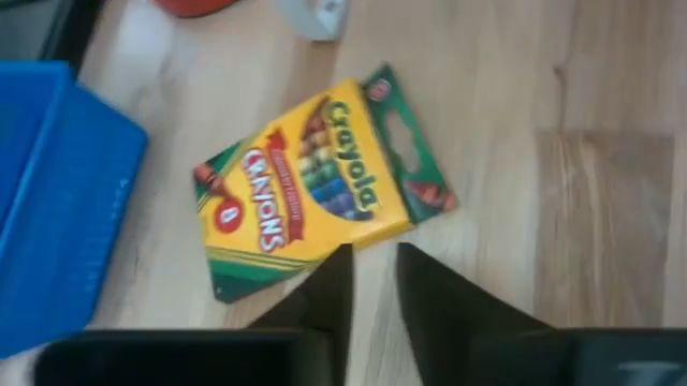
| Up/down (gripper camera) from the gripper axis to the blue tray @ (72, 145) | up |
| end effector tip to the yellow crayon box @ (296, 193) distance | 2.2 inches |
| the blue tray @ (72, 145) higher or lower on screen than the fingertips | higher |
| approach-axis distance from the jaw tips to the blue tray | 3.0 inches |
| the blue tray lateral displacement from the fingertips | left 5.9 inches |
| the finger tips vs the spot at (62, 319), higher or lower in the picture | higher |
